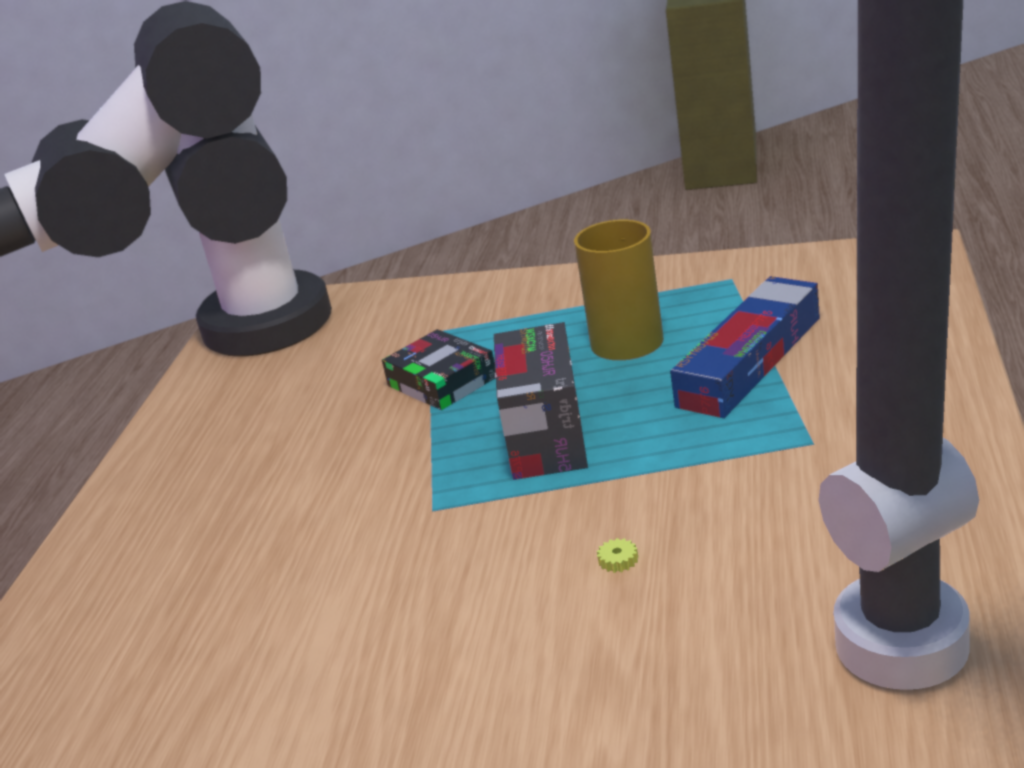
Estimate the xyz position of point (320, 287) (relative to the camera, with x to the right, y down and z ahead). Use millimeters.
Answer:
(-206, -104, 1435)

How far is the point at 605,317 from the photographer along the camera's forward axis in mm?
1240

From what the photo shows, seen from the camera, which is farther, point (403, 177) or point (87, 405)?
point (403, 177)

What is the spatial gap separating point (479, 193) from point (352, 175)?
383 millimetres

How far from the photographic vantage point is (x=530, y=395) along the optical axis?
1074mm

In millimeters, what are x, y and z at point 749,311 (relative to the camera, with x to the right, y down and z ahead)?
(217, -66, 1218)

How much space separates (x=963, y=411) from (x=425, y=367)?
0.478 m

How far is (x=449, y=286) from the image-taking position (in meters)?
1.466

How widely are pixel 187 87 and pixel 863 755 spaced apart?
2.817ft

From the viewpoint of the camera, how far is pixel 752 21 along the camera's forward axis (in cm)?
391.6

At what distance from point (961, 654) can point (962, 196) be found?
282.4 cm

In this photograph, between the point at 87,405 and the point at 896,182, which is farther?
the point at 87,405

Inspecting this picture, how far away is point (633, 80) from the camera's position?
3833 mm

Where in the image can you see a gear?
(617,555)

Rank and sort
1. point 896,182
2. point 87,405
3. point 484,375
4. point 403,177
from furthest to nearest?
point 403,177 → point 87,405 → point 484,375 → point 896,182

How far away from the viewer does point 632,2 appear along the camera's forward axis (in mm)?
3734

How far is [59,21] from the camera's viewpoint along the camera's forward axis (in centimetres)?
314.7

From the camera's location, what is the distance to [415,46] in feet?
11.573
